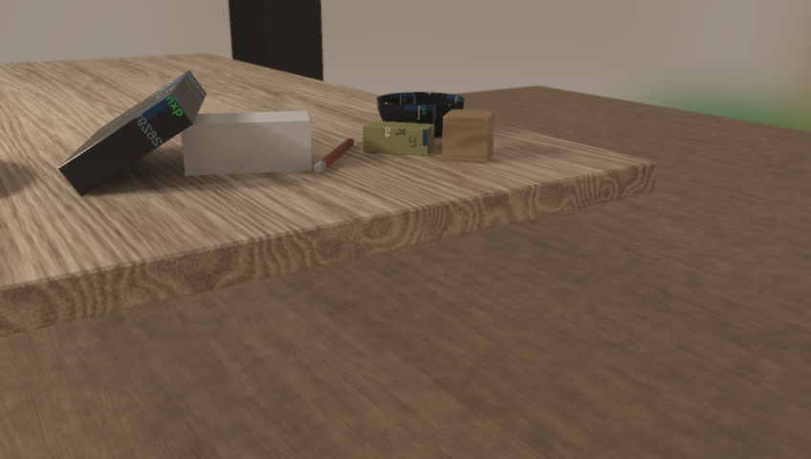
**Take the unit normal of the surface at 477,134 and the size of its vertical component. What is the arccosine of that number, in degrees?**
90°

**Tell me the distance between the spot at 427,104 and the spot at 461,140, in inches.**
6.8 in

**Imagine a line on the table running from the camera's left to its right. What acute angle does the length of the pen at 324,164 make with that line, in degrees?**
80°

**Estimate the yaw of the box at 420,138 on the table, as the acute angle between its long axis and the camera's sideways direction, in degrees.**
15°

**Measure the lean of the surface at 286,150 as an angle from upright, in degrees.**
0°

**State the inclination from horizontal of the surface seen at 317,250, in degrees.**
90°

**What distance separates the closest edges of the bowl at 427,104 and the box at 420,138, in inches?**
0.9 in

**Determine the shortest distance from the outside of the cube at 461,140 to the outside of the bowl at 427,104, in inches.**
1.6 in

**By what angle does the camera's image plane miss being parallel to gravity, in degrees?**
19°

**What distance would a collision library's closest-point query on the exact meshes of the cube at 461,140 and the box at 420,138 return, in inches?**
0.7 in

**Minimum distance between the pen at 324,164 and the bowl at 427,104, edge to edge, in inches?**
1.6 in

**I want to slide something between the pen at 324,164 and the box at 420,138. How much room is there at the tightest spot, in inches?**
0.6 in

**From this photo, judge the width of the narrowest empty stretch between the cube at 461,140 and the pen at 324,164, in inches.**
3.8 in

